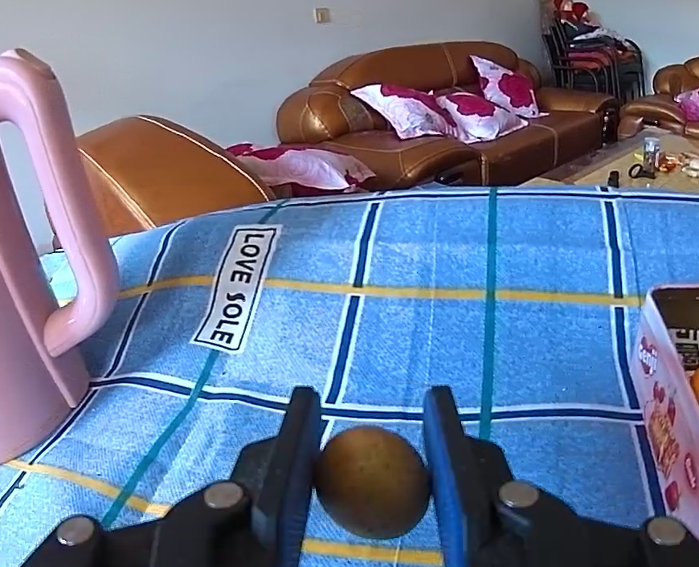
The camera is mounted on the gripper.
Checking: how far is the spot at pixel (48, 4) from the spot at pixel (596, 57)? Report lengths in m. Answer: 3.51 meters.
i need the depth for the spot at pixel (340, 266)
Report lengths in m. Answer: 0.30 meters.
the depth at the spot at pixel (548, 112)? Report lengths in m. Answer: 2.82 meters.
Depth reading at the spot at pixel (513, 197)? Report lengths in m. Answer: 0.30 meters.
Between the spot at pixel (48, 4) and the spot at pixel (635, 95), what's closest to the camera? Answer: The spot at pixel (48, 4).
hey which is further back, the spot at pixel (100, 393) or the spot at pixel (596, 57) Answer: The spot at pixel (596, 57).
